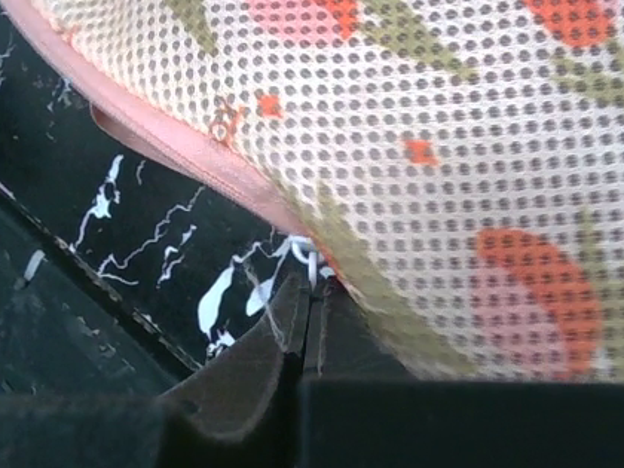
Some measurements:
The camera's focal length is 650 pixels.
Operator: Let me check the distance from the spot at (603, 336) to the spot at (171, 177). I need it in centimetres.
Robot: Just about 17.1 cm.
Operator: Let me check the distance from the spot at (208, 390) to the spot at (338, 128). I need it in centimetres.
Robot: Just about 5.9 cm.
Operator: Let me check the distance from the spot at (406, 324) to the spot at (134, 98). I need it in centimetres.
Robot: Just about 7.3 cm.
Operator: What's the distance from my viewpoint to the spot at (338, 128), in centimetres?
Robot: The spot at (338, 128) sits about 12.1 cm away.
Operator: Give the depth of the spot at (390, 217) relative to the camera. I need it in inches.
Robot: Its depth is about 4.7 in.
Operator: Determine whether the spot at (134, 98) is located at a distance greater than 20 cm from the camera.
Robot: No
